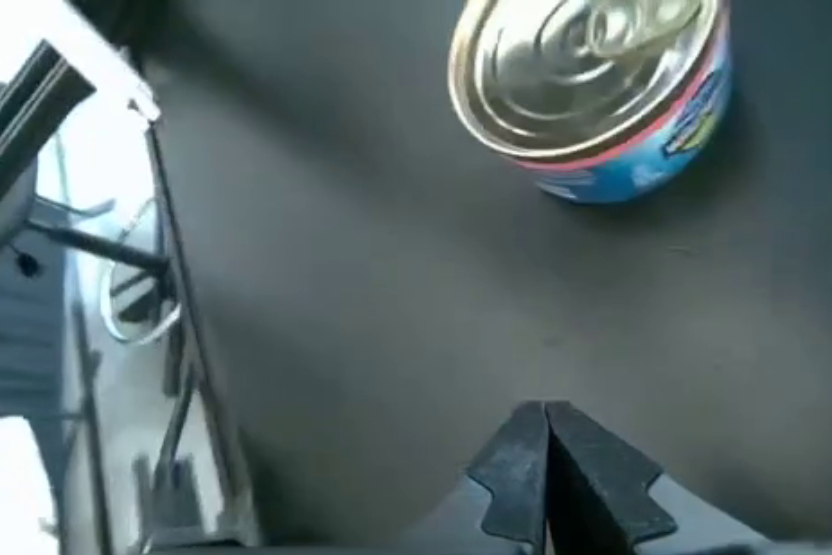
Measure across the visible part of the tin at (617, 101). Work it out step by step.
Real size ≈ 9.0 cm
Edge pixels: (451, 101), (728, 101)
Size in pixels = 728 − 451 = 277 px
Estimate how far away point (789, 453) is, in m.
0.16
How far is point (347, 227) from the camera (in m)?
0.28
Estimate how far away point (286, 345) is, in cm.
27.9
